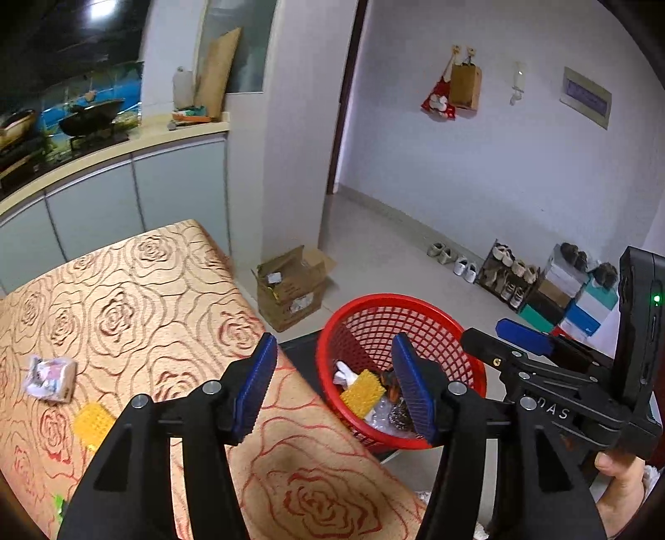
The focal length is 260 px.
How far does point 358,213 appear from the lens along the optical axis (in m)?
2.103

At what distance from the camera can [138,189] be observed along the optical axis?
679 mm

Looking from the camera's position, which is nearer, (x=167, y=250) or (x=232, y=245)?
(x=167, y=250)

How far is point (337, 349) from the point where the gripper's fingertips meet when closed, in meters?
0.211

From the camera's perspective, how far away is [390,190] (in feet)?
6.739

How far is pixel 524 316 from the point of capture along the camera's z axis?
1.348 m

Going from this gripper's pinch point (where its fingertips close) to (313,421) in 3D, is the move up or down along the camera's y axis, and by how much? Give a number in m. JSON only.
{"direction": "down", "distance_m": 0.089}

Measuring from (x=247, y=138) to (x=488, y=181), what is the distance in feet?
5.048

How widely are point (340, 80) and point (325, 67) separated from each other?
94mm

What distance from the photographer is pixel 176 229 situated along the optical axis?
0.380m

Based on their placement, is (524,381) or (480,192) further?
(480,192)

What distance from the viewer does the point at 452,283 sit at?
5.070 feet

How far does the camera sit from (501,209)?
1446 mm

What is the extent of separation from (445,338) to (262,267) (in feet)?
2.733

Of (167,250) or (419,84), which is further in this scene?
(419,84)

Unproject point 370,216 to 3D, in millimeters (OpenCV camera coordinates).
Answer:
(321, -504, 2102)

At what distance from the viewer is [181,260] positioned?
0.323 meters

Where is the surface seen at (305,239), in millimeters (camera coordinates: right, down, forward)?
(-118, -163, 1142)

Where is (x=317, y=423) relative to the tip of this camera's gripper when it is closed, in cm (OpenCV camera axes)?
(-1.2, 9.1, 6.2)

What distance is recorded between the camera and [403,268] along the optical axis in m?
1.593

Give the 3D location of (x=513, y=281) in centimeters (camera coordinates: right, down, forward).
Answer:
(118.4, 3.2, 137.4)

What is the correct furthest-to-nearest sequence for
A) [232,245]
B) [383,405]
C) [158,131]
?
[232,245]
[158,131]
[383,405]

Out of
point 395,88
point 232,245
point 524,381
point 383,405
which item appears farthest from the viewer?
point 395,88

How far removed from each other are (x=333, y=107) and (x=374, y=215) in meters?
1.358

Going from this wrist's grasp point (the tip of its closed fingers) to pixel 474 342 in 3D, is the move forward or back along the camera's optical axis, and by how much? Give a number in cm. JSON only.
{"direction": "forward", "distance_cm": 3.1}

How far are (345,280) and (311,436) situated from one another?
1.237 meters

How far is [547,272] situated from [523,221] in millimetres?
382
